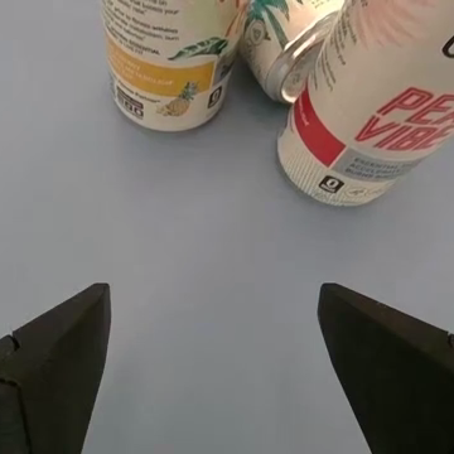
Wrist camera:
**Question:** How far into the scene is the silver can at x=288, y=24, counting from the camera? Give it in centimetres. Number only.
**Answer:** 16.8

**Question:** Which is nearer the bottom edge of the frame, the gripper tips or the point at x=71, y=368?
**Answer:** the point at x=71, y=368

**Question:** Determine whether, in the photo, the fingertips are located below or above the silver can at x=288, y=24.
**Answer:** below

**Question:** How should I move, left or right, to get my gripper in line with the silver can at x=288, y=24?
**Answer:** right

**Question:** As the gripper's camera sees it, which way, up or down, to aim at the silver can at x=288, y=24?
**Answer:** up

